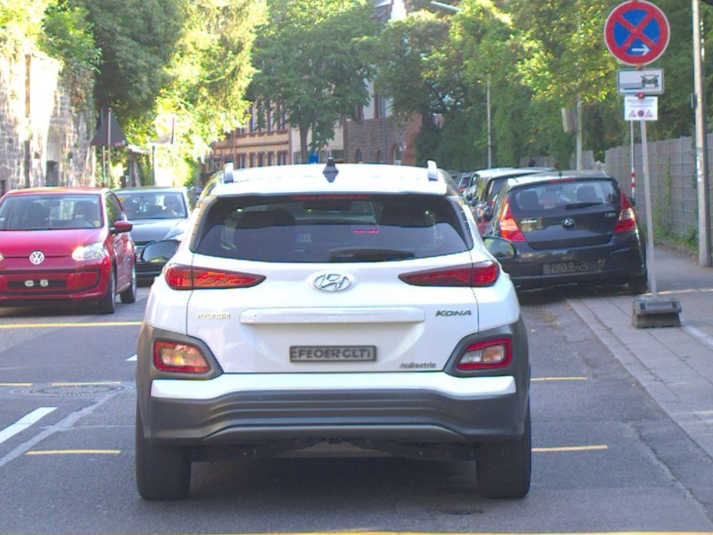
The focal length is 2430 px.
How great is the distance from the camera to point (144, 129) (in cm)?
5610

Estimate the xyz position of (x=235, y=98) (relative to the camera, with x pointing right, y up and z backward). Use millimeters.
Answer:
(-3955, 5494, -78987)

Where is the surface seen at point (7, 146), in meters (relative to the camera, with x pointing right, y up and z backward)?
(-5.72, 1.96, -39.60)

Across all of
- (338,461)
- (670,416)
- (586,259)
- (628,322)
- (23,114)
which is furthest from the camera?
(23,114)

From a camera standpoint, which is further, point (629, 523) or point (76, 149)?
point (76, 149)

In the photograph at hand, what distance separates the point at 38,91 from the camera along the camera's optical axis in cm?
4222

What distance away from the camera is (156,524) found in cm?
1068

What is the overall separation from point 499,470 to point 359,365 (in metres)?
0.90

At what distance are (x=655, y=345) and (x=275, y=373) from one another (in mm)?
10429

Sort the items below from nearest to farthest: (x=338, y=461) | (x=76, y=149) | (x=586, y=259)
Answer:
(x=338, y=461)
(x=586, y=259)
(x=76, y=149)

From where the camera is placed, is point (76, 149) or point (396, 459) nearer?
point (396, 459)

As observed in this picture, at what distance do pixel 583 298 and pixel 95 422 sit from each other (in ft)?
44.6

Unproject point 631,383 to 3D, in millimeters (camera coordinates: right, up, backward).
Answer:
(1918, -806, -17020)

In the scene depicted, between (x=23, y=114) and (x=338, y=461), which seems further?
(x=23, y=114)

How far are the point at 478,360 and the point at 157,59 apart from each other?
143 ft

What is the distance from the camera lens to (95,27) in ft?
168

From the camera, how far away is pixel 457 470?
35.3 ft

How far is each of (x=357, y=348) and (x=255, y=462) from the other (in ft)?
2.76

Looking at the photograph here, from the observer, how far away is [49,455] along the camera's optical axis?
13.2 meters

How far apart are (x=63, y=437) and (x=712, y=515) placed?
4.66 m

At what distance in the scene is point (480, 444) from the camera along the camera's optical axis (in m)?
10.4

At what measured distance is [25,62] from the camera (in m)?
41.1

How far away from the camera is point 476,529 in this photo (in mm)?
10555
